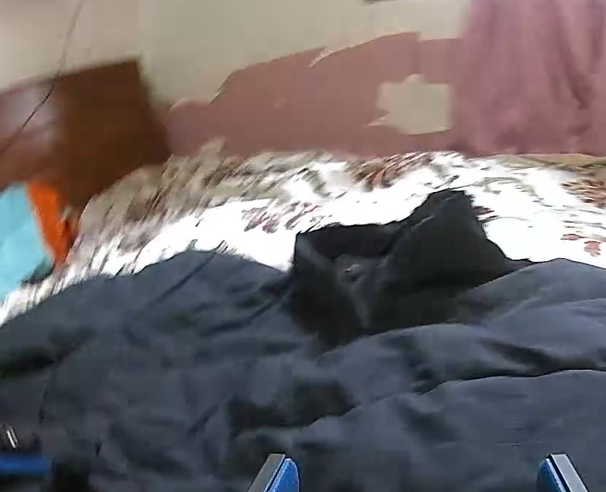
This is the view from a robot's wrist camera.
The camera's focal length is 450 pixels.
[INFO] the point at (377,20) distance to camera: 122.3 centimeters
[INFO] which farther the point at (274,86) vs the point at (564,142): the point at (274,86)
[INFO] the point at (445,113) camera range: 121.7 centimeters
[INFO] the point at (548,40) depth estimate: 94.4 centimeters
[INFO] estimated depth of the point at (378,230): 50.2 centimeters
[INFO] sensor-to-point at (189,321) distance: 41.4 centimeters
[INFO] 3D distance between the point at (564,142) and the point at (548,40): 27.9 centimeters
